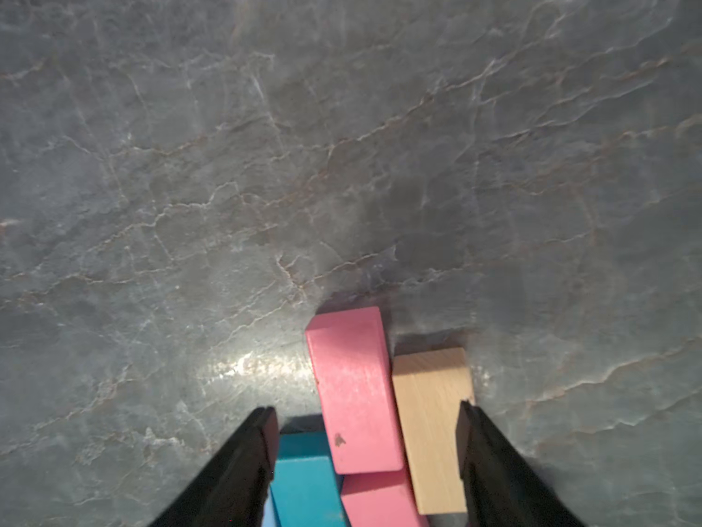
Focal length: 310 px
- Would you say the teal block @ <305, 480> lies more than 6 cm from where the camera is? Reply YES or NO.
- YES
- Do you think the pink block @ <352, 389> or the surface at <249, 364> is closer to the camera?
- The pink block @ <352, 389>, by the look of it.
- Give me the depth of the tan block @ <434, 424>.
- The camera is 12.3 cm from the tan block @ <434, 424>.
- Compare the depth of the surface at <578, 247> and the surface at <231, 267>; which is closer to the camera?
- That would be the surface at <578, 247>.
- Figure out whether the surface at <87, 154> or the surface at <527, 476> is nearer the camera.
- The surface at <527, 476> is closer.
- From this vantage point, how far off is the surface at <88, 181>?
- Somewhere near 14.0 cm.
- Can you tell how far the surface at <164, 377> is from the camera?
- Looks like 15.6 cm.
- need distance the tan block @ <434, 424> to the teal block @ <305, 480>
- Just about 6.2 cm.
